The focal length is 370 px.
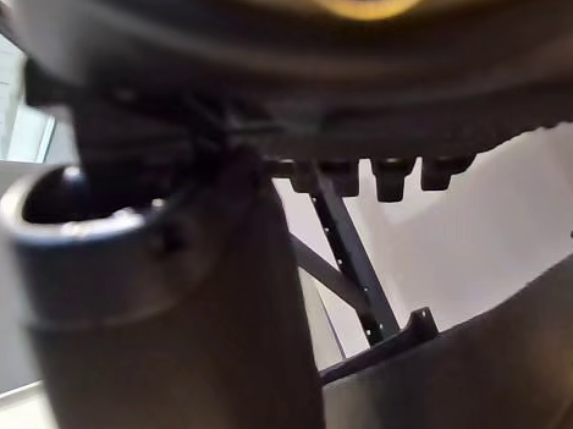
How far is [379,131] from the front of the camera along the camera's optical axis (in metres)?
0.064

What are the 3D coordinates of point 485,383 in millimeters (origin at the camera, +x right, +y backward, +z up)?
(62, -107, -52)

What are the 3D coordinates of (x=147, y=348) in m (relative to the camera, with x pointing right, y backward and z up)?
(-0.019, -0.053, -0.018)

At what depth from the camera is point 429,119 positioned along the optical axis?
0.060 meters

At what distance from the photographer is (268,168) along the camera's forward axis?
0.064m

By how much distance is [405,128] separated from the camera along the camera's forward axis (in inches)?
2.48

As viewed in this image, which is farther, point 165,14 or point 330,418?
point 330,418

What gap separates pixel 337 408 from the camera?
0.364 ft

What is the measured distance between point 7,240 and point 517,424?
0.129 m

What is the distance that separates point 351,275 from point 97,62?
19.83 inches

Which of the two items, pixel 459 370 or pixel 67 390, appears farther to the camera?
pixel 459 370

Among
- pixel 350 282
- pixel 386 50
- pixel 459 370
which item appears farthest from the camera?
pixel 350 282

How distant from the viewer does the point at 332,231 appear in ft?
1.835

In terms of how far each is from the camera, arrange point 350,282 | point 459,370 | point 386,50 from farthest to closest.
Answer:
point 350,282
point 459,370
point 386,50

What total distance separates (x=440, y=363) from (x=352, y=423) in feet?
0.106

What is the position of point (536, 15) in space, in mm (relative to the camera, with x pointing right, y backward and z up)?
(34, -47, 28)

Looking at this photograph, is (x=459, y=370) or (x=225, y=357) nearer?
(x=225, y=357)

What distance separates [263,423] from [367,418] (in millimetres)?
60

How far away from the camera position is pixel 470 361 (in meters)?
0.111

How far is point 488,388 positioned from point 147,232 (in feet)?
0.363

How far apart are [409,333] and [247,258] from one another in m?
0.230

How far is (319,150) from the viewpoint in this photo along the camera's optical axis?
0.231 feet

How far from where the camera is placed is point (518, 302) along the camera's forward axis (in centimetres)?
13.0
